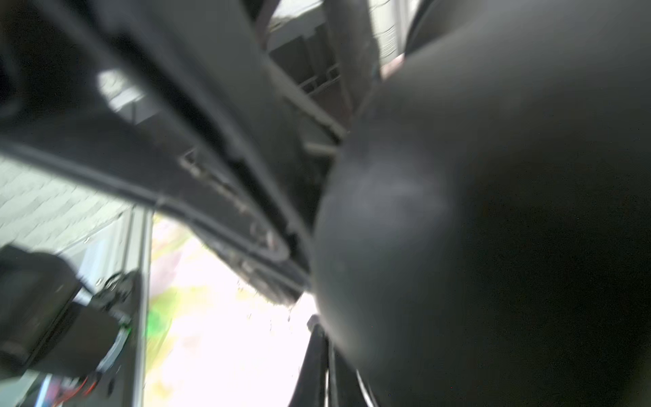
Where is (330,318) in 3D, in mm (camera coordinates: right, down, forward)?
(2, 20, 41)

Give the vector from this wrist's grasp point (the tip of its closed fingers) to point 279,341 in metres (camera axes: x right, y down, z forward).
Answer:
(-0.043, 0.080, 0.131)

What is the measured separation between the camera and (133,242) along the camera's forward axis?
0.406 m

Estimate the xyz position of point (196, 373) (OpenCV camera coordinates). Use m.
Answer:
(-0.128, 0.165, 0.232)

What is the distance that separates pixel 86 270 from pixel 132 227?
90 mm

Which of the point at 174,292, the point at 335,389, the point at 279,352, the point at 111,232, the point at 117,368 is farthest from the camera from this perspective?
the point at 111,232

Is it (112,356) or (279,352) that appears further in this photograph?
(112,356)

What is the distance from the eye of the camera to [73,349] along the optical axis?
9.39 inches

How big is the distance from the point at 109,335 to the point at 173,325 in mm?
69

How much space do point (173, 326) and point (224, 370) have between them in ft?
0.323

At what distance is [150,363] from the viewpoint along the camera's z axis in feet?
0.836

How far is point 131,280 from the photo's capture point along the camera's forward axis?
333 mm

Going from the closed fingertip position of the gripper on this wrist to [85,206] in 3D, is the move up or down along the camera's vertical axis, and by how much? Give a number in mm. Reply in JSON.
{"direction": "up", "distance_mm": 40}

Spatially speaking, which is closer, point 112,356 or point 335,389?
point 335,389

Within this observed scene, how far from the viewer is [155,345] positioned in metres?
0.266

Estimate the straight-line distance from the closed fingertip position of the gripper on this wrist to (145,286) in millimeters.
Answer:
356

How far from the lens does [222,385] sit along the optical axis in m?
0.217

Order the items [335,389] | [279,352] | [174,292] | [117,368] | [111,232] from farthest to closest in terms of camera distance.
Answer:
[111,232] → [174,292] → [117,368] → [279,352] → [335,389]

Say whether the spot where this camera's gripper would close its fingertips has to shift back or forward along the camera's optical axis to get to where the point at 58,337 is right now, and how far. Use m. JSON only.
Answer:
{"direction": "forward", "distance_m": 0.136}

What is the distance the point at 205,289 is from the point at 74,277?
128 millimetres

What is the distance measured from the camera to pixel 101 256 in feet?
1.335

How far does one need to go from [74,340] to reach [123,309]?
6.2cm

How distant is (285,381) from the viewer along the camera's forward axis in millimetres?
203

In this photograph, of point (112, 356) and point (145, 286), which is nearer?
point (112, 356)

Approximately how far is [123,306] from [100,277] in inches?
4.65

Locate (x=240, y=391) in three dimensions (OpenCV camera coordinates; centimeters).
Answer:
(-7.5, 16.4, 20.9)

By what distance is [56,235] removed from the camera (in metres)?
0.452
